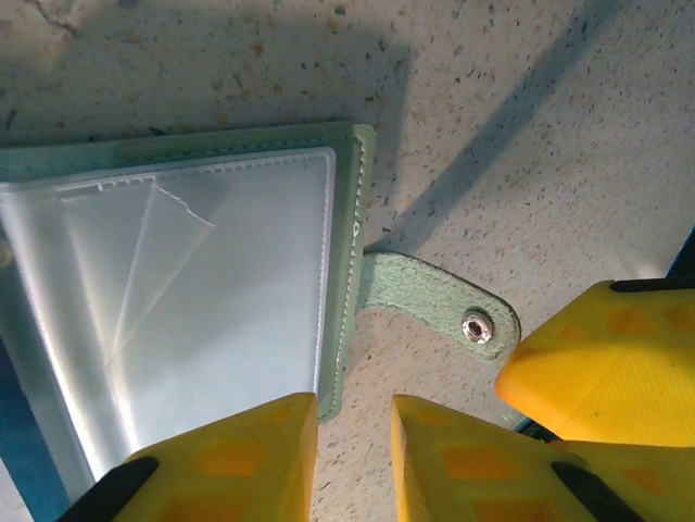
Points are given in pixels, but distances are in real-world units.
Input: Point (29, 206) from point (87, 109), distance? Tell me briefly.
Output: The estimated distance from point (87, 109) to point (29, 206) is 0.019 meters.
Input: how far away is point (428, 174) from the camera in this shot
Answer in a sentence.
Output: The estimated depth of point (428, 174) from the camera is 0.133 meters.
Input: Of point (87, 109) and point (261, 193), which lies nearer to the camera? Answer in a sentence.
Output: Of point (261, 193) and point (87, 109), the one nearer the lens is point (87, 109).
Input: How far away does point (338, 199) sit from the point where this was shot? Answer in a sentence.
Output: In this image, the depth of point (338, 199) is roughly 0.107 meters.
